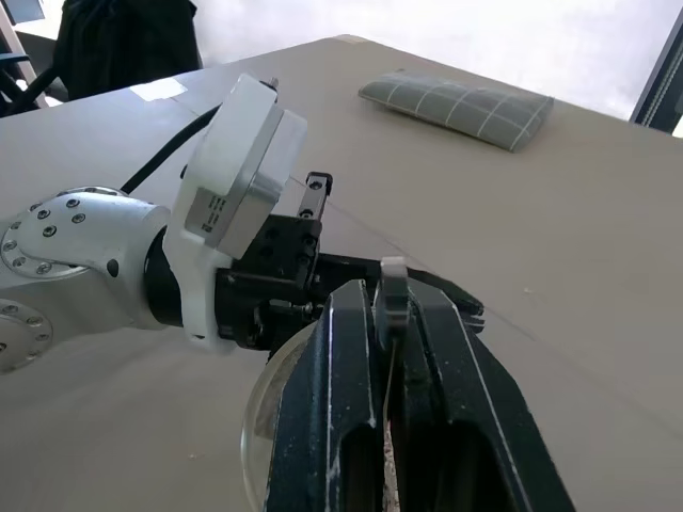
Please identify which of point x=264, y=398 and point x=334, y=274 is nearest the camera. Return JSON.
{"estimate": "point x=264, y=398"}
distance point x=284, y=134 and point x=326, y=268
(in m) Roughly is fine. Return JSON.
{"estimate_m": 0.06}
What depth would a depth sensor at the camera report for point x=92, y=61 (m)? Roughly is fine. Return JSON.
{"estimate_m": 0.96}
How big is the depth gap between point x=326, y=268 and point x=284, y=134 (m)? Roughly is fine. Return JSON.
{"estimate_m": 0.04}
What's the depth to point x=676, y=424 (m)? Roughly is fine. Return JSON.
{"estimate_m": 0.22}
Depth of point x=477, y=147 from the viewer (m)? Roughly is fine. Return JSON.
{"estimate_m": 0.45}
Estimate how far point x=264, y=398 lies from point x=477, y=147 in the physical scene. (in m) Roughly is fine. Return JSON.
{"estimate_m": 0.39}
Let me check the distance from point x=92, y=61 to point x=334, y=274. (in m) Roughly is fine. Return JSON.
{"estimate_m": 1.06}
